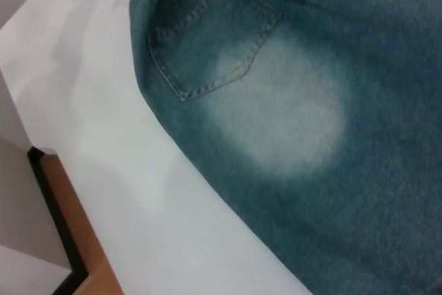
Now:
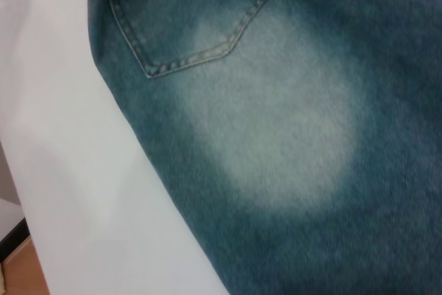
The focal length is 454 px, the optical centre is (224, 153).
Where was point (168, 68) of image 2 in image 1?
[198, 91]
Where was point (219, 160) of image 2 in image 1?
[243, 149]
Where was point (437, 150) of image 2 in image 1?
[404, 111]
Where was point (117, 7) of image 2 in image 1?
[155, 51]
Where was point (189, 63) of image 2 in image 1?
[214, 85]
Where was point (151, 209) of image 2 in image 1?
[192, 194]
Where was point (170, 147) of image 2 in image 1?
[204, 147]
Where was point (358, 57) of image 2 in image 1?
[342, 59]
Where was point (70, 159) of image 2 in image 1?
[123, 171]
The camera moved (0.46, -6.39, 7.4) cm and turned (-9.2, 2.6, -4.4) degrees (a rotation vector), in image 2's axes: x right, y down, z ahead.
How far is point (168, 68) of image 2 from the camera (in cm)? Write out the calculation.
Match in image 1: (198, 91)
Lens distortion: small
Without the rotation = (198, 91) rotated by (9.2, -2.6, 4.4) degrees = (184, 11)
Shift in y = 11 - 68 = -57 px
Pixels from centre = 11 - 153 = -142 px
Depth = (focal length × move down - pixels from centre × move ahead) / shift = (454 × (-6.39) - (-142) × 7.4) / (-57) = (-2901.06 - (-1050.8)) / (-57) = -1850.26 / (-57) = 32.5 cm
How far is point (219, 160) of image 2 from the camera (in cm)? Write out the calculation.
Match in image 1: (243, 149)
Lens distortion: small
Without the rotation = (243, 149) rotated by (9.2, -2.6, 4.4) degrees = (226, 76)
Shift in y = 76 - 160 = -84 px
Pixels from centre = 76 - 153 = -77 px
Depth = (focal length × move down - pixels from centre × move ahead) / shift = (454 × (-6.39) - (-77) × 7.4) / (-84) = (-2901.06 - (-569.8)) / (-84) = -2331.26 / (-84) = 27.8 cm
